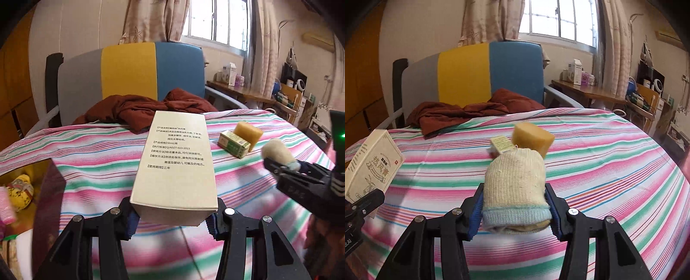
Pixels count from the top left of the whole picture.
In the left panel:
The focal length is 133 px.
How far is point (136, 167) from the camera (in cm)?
22.4
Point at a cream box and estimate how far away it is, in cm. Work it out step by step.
Pixel: (174, 164)
Endpoints: (138, 166), (214, 172)
Size in the image = sqrt((214 - 138)^2 + (172 - 166)^2) = 76 px
Physical size: about 5.1 cm
Depth = focal length * physical size / size in the image = 133 * 5.1 / 76 = 8.9 cm
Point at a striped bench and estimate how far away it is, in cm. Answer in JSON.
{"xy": [248, 183], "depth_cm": 20.3}
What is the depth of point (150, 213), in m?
0.079
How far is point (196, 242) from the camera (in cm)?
12.4
